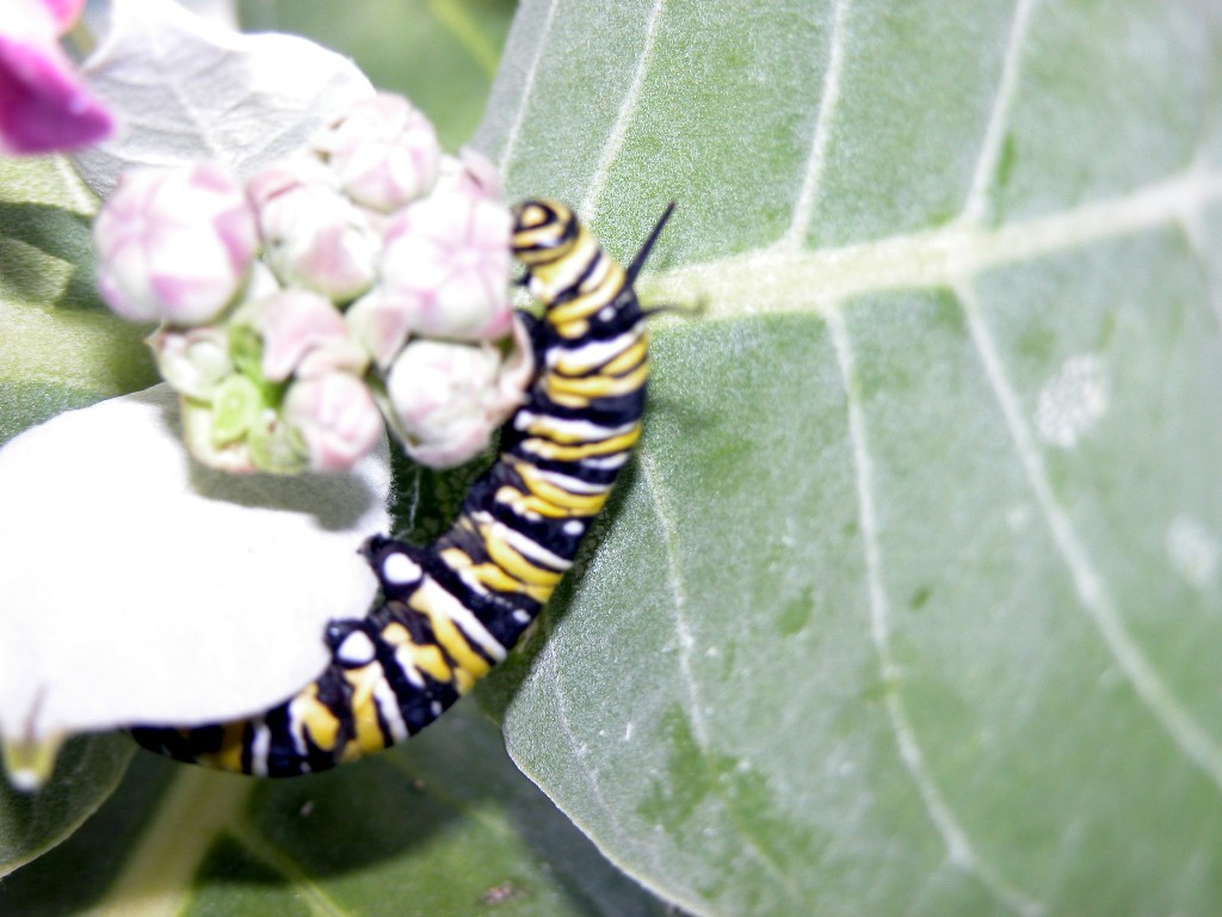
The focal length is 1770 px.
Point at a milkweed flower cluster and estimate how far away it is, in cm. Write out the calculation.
Location: (325, 296)
Opposite edges: (98, 270), (519, 325)
Span in the image = √((519 − 98)² + (325 − 270)²) = 425 px
True span ≈ 2.6 cm
Distance from the camera = focal length × true span / span in the image = 1770 × 2.6 / 425 = 10.8 cm
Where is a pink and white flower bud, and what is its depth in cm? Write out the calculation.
Location: (173, 245)
Opposite edges: (113, 311), (234, 179)
Span in the image = √((234 − 113)² + (311 − 179)²) = 179 px
True span ≈ 1.0 cm
Distance from the camera = focal length × true span / span in the image = 1770 × 1.0 / 179 = 9.9 cm
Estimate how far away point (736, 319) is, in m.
0.126
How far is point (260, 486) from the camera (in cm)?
12.1
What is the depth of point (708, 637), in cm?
12.7
